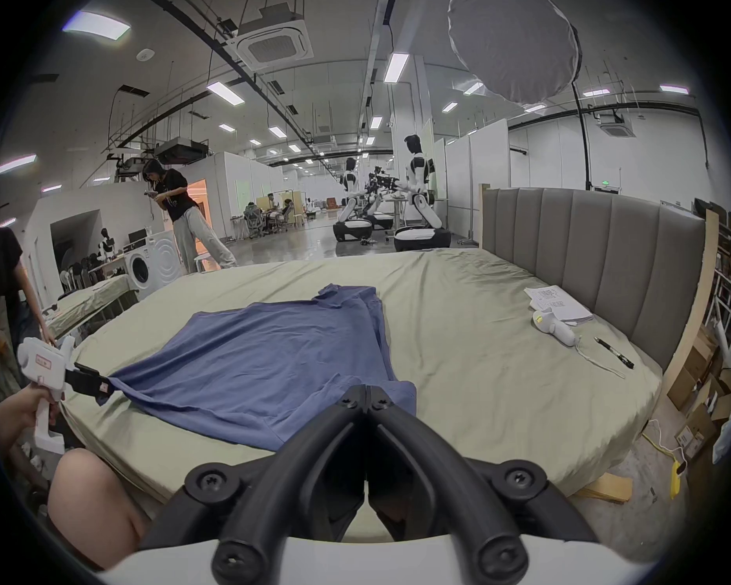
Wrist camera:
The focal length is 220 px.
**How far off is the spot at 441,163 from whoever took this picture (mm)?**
3979 mm, roughly.

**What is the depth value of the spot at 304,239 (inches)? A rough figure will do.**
That's 198 in.

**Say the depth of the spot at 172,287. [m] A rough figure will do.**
The spot at 172,287 sits about 0.99 m away.

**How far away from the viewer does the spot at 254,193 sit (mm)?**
I'd say 6789 mm.

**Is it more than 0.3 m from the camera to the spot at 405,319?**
Yes.

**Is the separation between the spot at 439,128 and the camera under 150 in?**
No.

